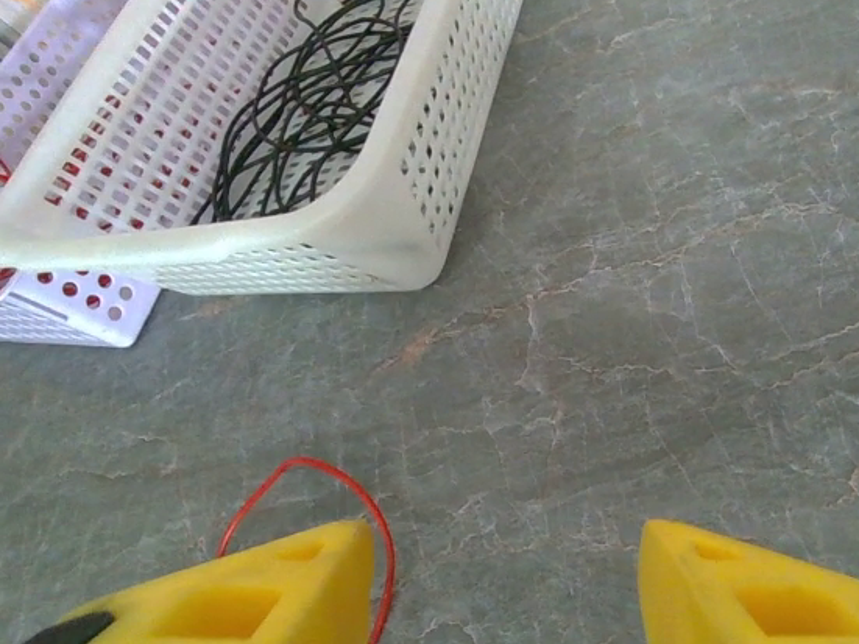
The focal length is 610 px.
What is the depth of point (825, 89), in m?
0.274
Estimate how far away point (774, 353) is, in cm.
22.9
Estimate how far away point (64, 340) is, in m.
0.416
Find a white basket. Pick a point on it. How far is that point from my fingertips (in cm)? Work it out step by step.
Where the fingertips would meet: at (507, 550), depth ≈ 9.3 cm
White basket: at (189, 49), depth ≈ 40.6 cm
Forward = object depth − fingertip depth = 40.6 − 9.3 = 31.3 cm
Right of the fingertips ≈ -21.3 cm
Down from the fingertips ≈ -21.8 cm
Total distance = √(forward² + right² + down²) = √(31.3² + (-21.3)² + (-21.8)²) = 43.7 cm
